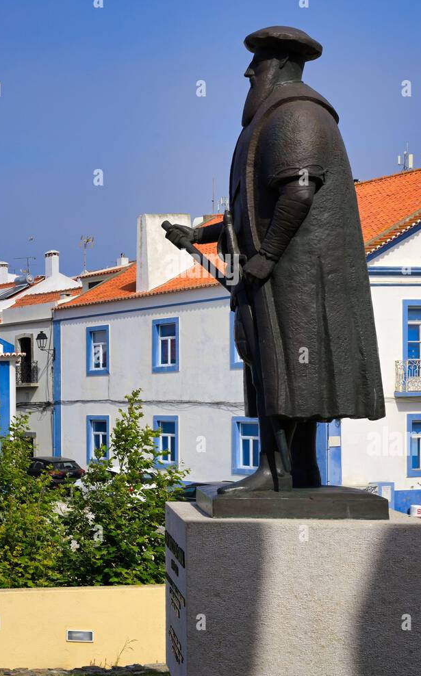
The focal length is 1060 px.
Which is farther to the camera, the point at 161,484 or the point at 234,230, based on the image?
the point at 161,484

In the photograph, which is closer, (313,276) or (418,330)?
(313,276)

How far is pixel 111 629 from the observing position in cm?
894

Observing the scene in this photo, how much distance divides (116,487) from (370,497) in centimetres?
448

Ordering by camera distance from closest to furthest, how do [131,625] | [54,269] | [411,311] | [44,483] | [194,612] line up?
[194,612], [131,625], [44,483], [411,311], [54,269]

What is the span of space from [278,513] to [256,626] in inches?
23.6

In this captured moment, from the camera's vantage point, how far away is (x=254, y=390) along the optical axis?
6366 millimetres

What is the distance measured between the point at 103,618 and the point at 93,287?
95.5 feet

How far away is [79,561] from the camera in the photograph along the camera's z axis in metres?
9.81

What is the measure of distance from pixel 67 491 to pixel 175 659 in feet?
18.3

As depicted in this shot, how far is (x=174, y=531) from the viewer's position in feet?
19.9

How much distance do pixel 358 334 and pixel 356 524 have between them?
1.11 meters

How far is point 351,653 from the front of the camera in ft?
17.9

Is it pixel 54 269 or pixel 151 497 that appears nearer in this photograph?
pixel 151 497

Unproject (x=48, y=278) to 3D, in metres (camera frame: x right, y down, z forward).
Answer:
(-6.73, -2.47, 44.10)

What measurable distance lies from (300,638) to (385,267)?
64.8ft

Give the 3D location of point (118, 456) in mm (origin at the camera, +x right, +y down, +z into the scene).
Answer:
(-888, 1140, 10237)

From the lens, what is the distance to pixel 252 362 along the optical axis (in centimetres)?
613

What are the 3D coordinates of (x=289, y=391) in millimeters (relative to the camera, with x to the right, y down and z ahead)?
(433, 292, 5862)

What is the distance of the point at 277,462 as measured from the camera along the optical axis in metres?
5.92

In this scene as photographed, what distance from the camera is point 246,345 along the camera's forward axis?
20.1 ft

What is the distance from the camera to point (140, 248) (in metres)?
32.1

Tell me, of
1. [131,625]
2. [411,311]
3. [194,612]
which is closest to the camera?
[194,612]
